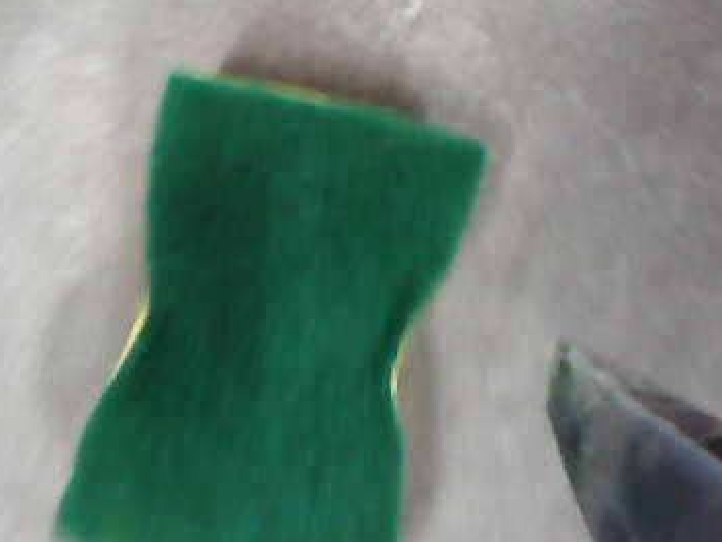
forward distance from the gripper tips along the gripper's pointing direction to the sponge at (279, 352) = 5.2cm
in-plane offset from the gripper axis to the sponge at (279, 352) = right 0.8cm, down 2.4cm
